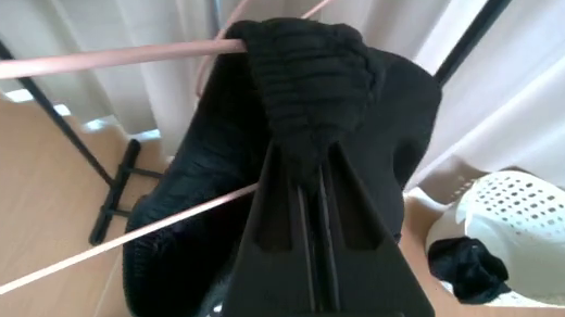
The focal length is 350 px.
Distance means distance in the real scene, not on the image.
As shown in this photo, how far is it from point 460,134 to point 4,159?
1423 millimetres

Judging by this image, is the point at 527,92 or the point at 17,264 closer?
the point at 527,92

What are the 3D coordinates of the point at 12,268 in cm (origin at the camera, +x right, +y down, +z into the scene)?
(-80.8, 33.1, 104.0)

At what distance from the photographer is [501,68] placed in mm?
691

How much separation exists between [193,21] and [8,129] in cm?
92.7

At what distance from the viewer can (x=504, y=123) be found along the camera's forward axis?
0.820 meters

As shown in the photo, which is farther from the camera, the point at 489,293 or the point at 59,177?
the point at 59,177

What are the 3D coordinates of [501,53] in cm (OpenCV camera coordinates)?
(41.1, -19.7, 66.3)

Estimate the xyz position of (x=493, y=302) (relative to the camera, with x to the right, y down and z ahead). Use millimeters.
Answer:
(545, 371, 913)

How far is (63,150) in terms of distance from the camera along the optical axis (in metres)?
1.216

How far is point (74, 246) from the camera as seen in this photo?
3.581 ft

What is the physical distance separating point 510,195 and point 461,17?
2.205 feet

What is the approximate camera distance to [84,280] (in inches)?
41.54

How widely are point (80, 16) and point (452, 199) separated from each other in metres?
1.194

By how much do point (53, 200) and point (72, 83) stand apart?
39.7 centimetres

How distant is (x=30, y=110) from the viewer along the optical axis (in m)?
1.265

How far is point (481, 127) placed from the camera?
2.803 ft

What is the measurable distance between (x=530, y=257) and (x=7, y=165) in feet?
5.638

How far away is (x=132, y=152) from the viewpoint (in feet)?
4.018

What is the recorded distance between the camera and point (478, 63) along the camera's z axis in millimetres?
702
